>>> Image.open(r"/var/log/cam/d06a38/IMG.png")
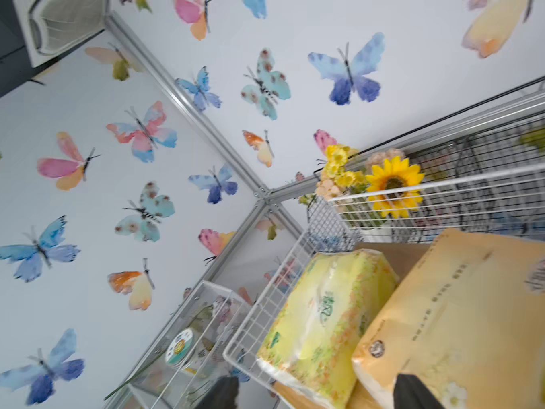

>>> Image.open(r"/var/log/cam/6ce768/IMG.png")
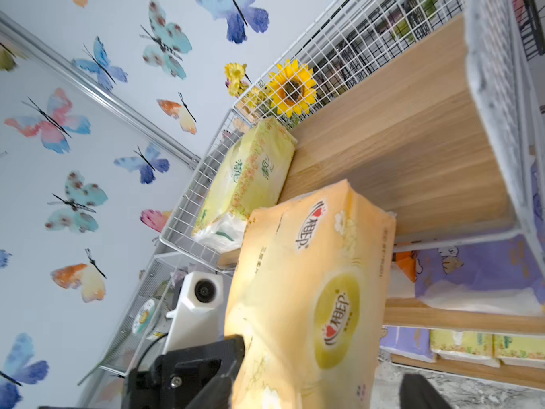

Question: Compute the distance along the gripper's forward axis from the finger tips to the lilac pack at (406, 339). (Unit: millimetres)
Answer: about 293mm

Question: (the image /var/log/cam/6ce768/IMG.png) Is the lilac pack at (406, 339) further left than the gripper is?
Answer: no

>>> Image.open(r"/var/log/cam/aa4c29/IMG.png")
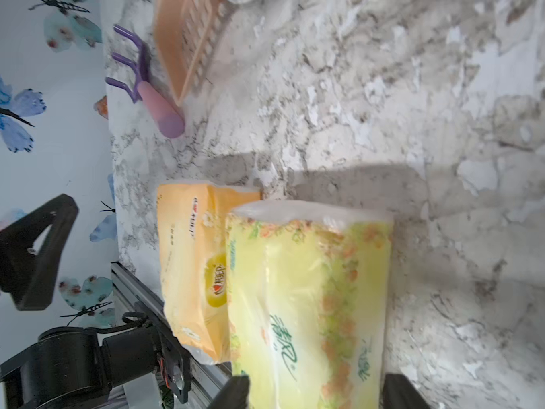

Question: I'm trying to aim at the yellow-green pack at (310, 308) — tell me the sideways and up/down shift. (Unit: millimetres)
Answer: left: 0mm; up: 13mm

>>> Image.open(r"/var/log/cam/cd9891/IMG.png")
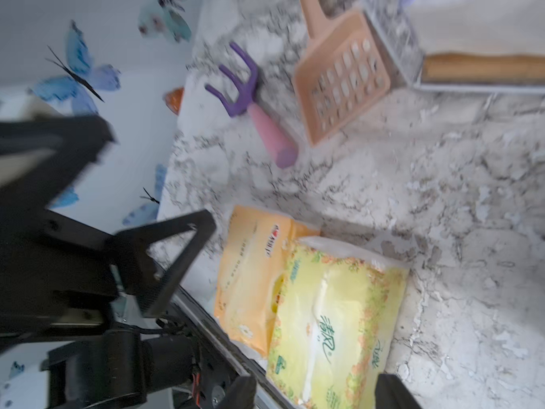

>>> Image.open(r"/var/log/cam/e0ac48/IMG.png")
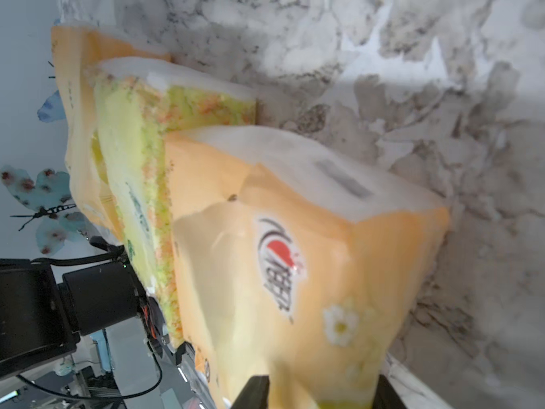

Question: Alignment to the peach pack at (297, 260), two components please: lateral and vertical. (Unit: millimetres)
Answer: left: 3mm; up: 56mm

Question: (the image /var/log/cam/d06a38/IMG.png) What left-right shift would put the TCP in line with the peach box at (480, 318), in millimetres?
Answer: right: 93mm

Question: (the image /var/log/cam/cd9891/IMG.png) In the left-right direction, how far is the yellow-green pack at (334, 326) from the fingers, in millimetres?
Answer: right: 17mm

